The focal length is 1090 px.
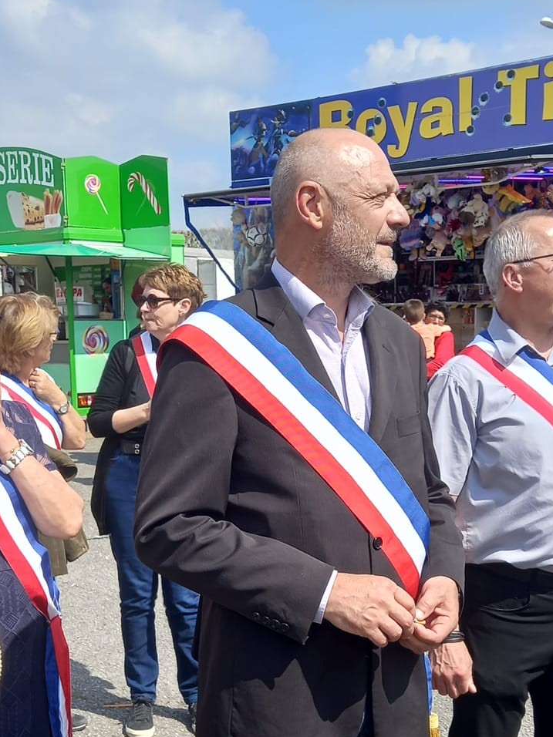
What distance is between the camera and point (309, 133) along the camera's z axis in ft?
7.31

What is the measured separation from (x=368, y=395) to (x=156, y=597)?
3.05 meters

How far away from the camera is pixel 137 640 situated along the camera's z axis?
4.84m

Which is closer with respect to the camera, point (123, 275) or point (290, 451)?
point (290, 451)

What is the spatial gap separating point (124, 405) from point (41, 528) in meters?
2.40

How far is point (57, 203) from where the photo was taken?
1690cm

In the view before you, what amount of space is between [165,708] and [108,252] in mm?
12403

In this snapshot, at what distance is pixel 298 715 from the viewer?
1936 millimetres

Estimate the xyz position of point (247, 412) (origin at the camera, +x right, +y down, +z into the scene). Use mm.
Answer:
(-53, 83, 1999)

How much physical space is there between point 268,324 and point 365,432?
278mm

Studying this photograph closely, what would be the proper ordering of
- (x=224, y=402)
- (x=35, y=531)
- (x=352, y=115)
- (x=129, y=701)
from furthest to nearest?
(x=352, y=115), (x=129, y=701), (x=35, y=531), (x=224, y=402)

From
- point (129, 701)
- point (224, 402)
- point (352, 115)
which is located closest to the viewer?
point (224, 402)

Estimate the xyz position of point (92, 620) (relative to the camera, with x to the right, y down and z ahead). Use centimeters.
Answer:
(-112, 155, 656)

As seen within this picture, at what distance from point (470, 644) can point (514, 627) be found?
5.0 inches

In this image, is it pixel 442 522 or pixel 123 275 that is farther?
pixel 123 275

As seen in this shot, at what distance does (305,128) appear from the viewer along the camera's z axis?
16.8 m

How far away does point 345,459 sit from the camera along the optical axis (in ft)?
6.62

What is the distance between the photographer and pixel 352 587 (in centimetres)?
191

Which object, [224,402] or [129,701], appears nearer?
[224,402]

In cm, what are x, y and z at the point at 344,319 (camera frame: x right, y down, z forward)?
(14, -10, 224)

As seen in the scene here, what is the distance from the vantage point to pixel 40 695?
2444mm

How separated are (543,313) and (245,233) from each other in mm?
13570

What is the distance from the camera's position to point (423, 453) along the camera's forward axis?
2297mm
